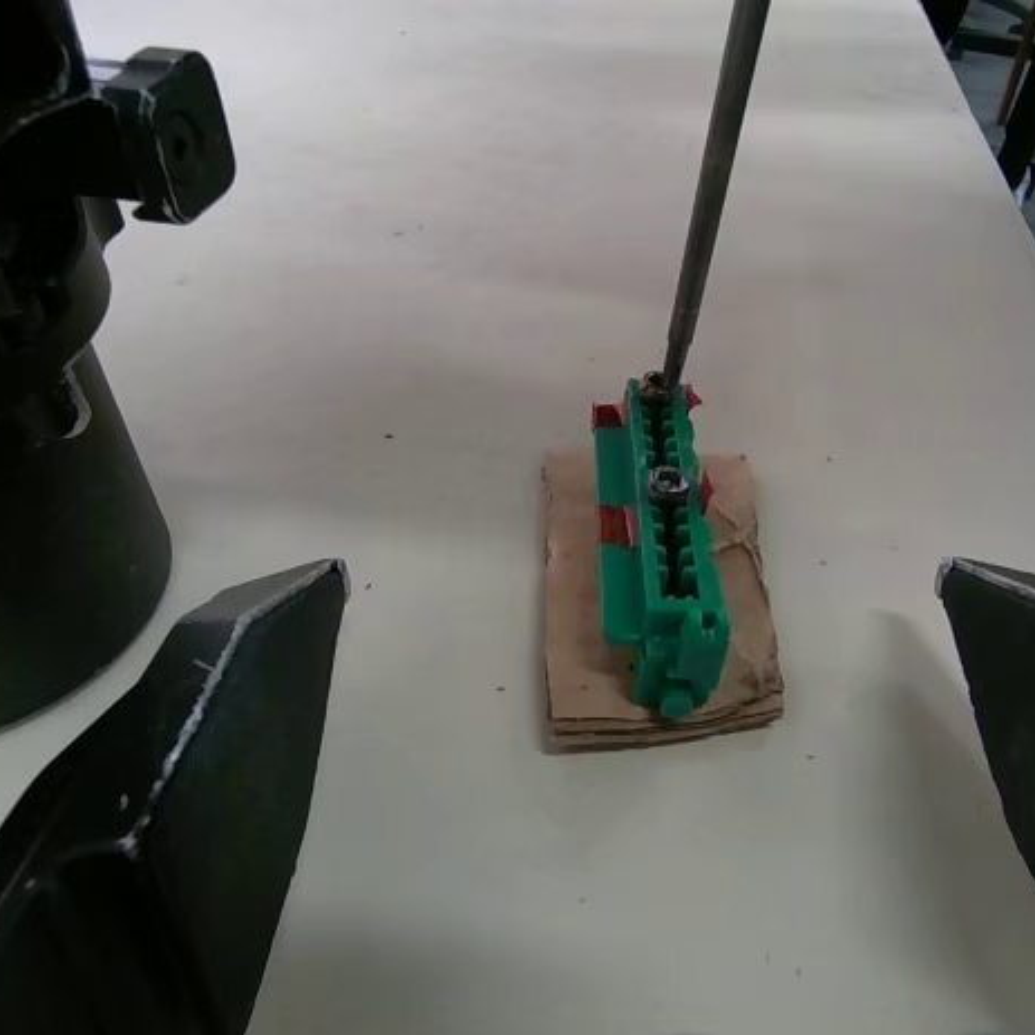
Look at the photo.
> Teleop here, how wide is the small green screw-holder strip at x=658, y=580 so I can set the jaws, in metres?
about 0.013 m
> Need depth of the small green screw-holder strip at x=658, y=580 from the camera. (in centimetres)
about 9.7 cm
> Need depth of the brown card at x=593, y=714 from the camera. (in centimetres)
about 9.7 cm
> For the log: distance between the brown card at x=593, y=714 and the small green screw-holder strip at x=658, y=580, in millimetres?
about 16 mm
